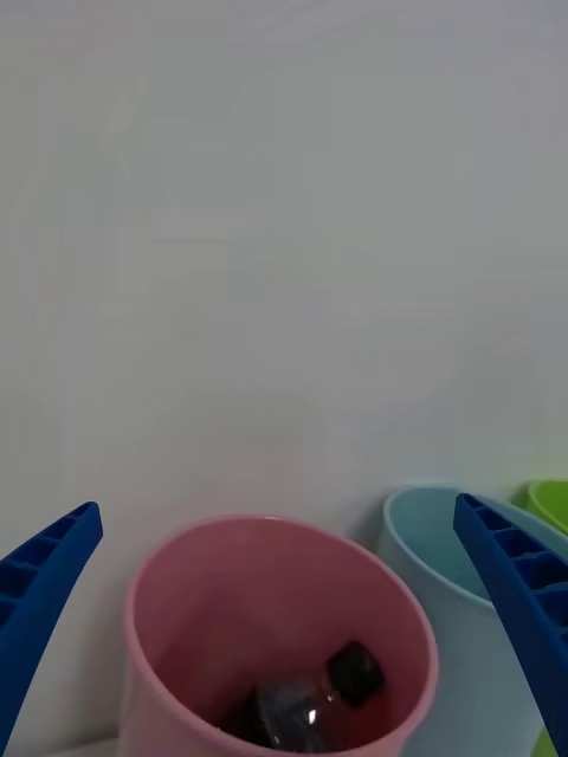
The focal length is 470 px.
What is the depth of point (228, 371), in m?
0.322
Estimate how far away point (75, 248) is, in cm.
26.6
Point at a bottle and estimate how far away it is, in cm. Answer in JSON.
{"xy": [320, 711], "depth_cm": 29.3}
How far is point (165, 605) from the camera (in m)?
0.289
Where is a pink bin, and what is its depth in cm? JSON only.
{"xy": [200, 621], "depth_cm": 32.2}
